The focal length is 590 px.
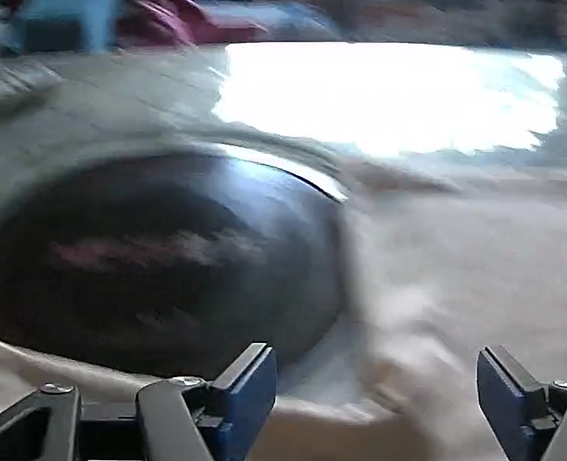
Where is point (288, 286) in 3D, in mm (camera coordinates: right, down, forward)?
(2, 28, 289)

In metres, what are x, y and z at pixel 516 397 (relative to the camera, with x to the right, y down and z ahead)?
(0.043, 0.032, 0.100)

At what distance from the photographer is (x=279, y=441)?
20.0cm

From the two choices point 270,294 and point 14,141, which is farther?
point 14,141

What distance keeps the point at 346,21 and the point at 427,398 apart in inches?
68.03

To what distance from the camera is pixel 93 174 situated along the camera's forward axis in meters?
0.371

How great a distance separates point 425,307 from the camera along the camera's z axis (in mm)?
262

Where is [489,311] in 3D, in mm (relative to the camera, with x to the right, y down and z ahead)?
(97, 39, 260)

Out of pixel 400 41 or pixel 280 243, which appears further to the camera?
pixel 400 41

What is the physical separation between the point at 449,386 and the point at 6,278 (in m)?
0.227

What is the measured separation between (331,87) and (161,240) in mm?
254

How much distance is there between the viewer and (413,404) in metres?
0.200

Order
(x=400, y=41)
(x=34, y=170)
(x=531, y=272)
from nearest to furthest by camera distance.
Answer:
(x=531, y=272), (x=34, y=170), (x=400, y=41)

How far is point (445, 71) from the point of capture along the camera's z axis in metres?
0.556

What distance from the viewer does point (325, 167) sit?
38.3 cm

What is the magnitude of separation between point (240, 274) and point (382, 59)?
0.364 metres

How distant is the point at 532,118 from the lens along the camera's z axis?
1.544 ft

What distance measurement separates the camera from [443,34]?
5.869ft

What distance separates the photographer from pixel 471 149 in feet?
1.355

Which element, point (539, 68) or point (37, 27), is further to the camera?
point (37, 27)

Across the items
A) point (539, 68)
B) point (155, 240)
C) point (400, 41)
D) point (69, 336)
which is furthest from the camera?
point (400, 41)

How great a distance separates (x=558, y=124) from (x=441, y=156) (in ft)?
0.475

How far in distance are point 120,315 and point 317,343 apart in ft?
0.311
